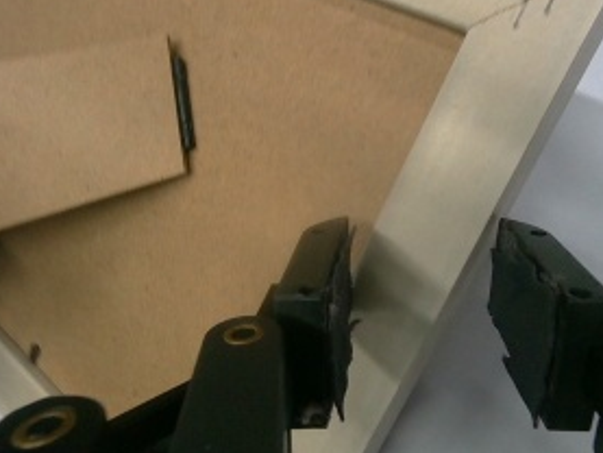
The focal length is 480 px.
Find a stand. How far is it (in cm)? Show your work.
Pixel: (35, 140)
Edges: (33, 57), (59, 212)
Span in pixels = sqrt((59 - 33)^2 + (212 - 57)^2) = 157 px
Actual span: about 4.5 cm
Depth = focal length * actual span / span in pixels = 480 * 4.5 / 157 = 13.8 cm
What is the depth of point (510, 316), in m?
0.09
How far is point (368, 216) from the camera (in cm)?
11.9
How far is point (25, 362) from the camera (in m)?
0.17
